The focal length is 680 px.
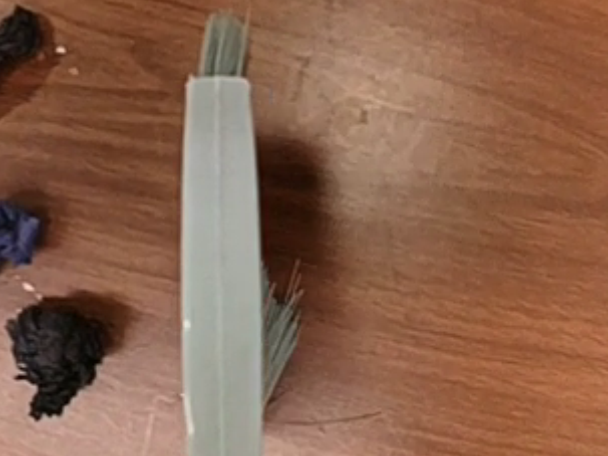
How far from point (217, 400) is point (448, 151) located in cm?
12.8

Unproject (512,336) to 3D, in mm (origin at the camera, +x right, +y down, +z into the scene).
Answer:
(62, 32, 195)

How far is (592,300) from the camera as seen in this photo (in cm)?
19.4

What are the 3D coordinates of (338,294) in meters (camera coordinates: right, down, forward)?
(0.010, 0.019, 0.194)

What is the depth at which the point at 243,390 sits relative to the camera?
82mm

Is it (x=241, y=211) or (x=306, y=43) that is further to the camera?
(x=306, y=43)

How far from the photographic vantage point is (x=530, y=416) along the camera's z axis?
19.8 cm

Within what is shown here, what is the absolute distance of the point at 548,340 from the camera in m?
0.195

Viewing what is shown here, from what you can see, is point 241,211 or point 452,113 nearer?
point 241,211

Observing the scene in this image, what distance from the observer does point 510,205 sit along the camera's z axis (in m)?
0.191

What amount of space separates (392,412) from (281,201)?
0.071 metres

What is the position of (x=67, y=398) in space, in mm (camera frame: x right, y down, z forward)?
(-69, 51, 188)

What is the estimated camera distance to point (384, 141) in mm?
190

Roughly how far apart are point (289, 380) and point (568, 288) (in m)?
0.088

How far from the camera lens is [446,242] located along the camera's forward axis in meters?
0.193

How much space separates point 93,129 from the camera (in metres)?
0.190

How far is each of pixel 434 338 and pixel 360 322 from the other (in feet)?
0.074

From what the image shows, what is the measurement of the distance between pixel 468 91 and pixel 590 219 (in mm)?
53

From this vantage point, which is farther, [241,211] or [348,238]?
[348,238]

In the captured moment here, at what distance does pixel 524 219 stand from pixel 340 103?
0.207 ft

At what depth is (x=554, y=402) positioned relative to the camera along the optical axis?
197 millimetres
